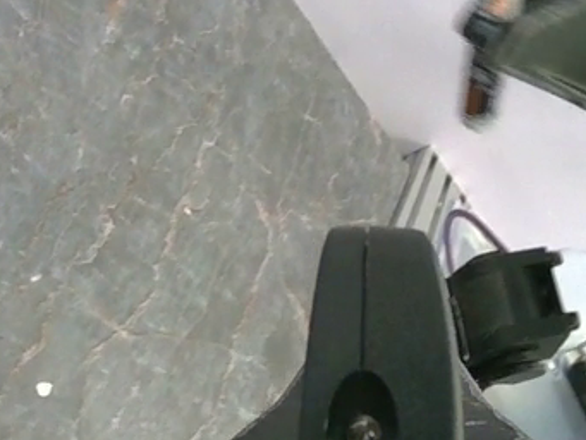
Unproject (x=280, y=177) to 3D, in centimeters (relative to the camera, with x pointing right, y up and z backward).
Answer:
(-0.7, 3.2, -57.8)

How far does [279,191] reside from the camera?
566mm

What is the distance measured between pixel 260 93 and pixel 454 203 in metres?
0.306

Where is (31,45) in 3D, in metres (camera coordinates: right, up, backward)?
(-0.143, 0.097, -0.441)

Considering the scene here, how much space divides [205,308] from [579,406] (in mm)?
608

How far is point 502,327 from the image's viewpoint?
48.0cm

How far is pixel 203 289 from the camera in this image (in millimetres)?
464

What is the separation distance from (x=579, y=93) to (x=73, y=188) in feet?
0.995

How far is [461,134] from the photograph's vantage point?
796 mm

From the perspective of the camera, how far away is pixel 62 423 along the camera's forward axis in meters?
0.357

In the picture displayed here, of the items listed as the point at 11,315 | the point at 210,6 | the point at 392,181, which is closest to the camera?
the point at 11,315

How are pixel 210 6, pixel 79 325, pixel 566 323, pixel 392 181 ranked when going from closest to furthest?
pixel 79 325 < pixel 566 323 < pixel 210 6 < pixel 392 181

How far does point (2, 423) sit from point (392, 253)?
0.315 meters

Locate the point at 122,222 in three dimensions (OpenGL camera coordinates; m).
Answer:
(-0.094, -0.002, -0.436)

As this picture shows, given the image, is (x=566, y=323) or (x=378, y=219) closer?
(x=566, y=323)

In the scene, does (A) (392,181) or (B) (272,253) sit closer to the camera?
(B) (272,253)

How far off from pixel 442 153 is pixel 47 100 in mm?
490

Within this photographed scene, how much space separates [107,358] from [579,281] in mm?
308

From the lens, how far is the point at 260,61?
24.47 inches

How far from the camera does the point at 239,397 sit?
449mm

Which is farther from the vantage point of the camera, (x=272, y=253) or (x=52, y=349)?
(x=272, y=253)

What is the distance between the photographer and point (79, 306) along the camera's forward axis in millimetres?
392

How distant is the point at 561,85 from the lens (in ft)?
0.590
